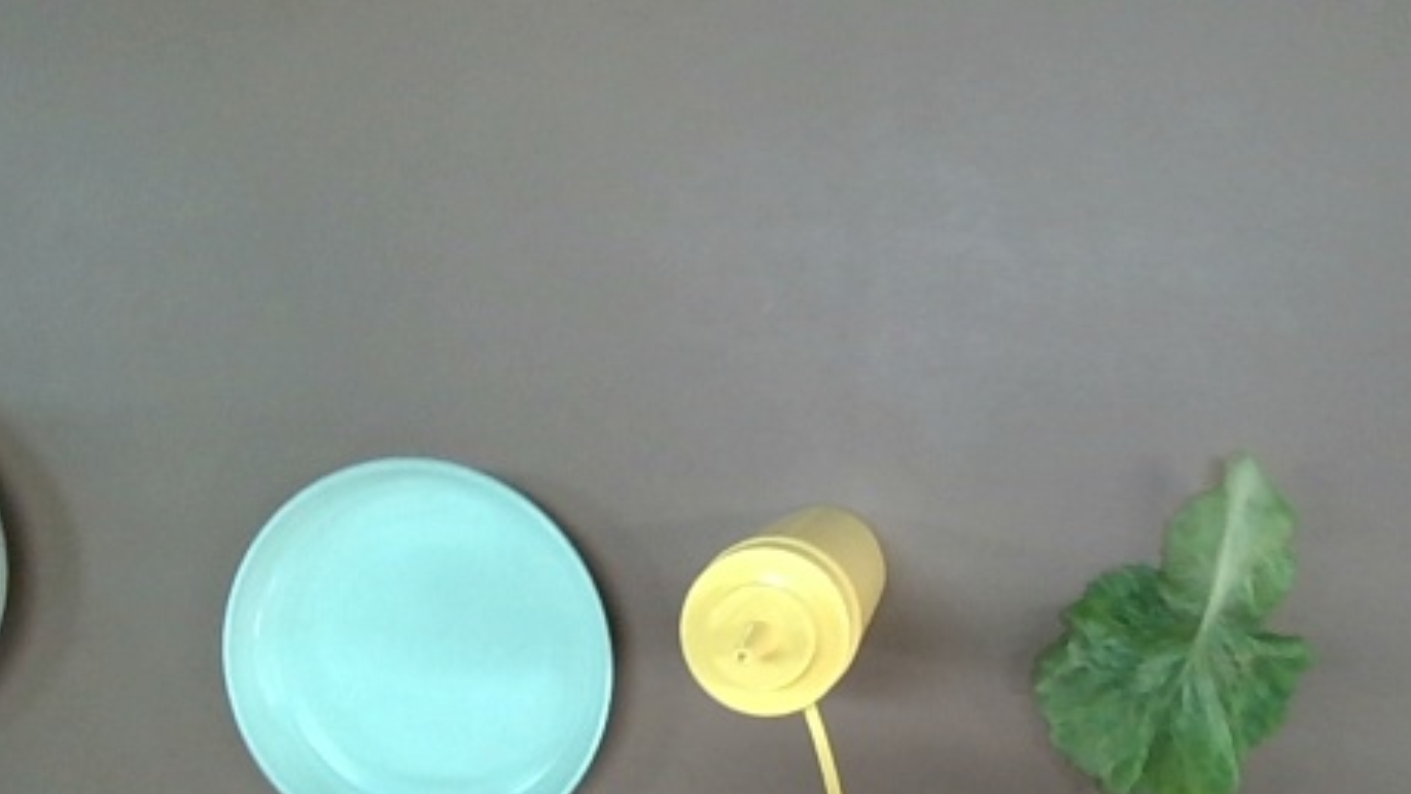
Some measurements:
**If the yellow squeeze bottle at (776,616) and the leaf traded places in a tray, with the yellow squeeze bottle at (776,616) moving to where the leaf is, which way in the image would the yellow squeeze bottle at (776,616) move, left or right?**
Right.

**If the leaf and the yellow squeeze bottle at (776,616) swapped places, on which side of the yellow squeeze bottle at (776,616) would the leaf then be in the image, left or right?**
Left.

